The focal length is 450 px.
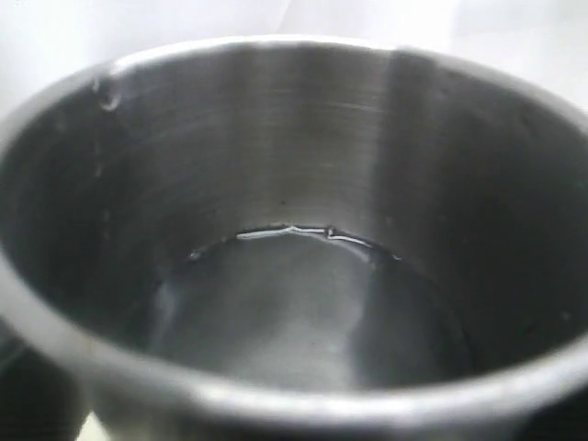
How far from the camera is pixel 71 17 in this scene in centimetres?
17.7

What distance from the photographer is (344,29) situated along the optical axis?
0.723 ft

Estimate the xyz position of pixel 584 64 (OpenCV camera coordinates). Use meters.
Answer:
(0.193, -0.089, 0.301)

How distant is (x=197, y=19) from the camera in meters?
0.20

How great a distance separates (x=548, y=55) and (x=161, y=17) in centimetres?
23.4

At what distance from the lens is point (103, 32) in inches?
7.26

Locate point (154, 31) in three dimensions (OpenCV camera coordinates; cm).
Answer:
(-5.8, -7.1, 19.2)

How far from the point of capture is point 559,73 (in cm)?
29.7

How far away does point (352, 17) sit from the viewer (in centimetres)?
21.9

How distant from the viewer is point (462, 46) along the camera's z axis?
0.833 ft

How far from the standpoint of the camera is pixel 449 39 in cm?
24.8

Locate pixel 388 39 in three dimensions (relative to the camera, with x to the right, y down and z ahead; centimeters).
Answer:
(4.9, -8.2, 23.3)

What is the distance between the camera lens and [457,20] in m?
0.24

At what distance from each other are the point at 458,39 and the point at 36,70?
208 mm
